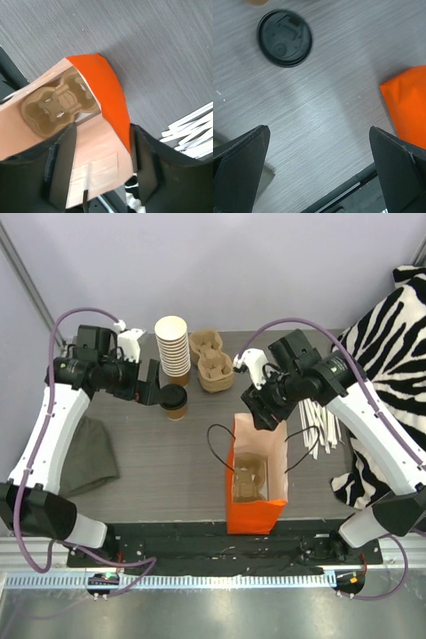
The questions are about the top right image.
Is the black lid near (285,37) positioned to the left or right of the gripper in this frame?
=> left
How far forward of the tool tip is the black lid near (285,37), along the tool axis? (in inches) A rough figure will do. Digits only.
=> 7
